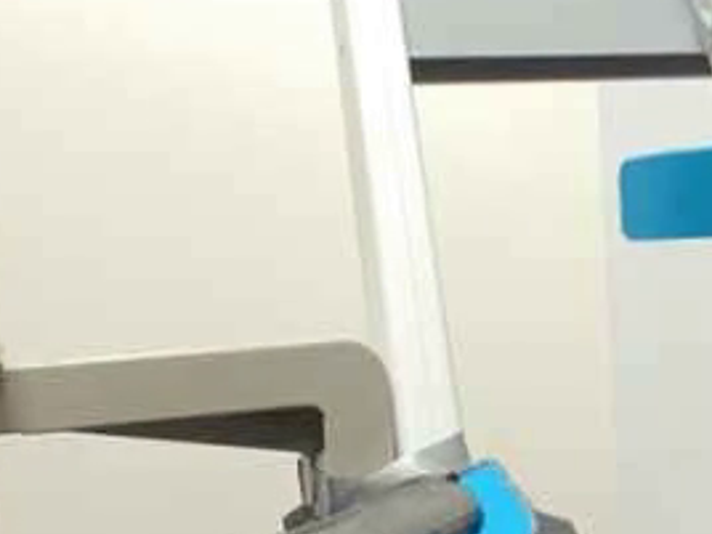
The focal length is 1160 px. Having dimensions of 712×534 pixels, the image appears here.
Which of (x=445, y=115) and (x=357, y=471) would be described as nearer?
(x=357, y=471)

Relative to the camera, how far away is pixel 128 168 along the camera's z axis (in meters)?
1.07

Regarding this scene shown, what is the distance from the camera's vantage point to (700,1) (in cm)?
42.3

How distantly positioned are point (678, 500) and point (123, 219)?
579 mm

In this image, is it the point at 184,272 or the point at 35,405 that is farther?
the point at 184,272

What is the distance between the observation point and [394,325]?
0.37m

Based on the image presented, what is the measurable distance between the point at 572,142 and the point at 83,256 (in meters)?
0.53

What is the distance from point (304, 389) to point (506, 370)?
869mm

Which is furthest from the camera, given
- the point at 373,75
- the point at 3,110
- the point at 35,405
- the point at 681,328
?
the point at 3,110

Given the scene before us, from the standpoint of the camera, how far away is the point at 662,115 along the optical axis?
71.6cm

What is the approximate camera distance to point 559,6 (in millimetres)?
435

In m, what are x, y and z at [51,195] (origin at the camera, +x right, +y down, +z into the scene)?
(-0.273, -0.064, 1.054)

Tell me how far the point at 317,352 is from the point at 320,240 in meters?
0.75

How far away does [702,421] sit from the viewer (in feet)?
2.24

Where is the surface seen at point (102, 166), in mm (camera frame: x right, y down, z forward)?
(-230, -91, 1066)

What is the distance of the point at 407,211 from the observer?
0.38m

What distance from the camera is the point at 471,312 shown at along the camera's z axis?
1.20 meters

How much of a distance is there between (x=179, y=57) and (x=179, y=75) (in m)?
0.02

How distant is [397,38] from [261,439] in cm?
14.7

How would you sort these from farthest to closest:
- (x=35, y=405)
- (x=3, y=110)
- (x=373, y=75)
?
(x=3, y=110) > (x=373, y=75) > (x=35, y=405)

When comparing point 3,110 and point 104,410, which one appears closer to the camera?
point 104,410

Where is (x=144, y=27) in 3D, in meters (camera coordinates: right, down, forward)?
(-0.193, -0.218, 1.084)

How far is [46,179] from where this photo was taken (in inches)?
41.50
